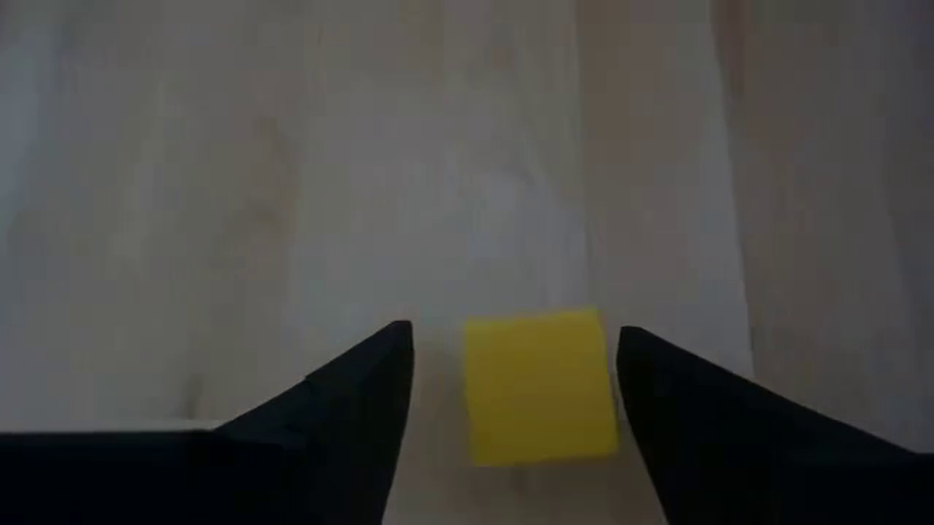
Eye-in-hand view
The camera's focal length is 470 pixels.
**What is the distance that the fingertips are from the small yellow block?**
1.4 centimeters

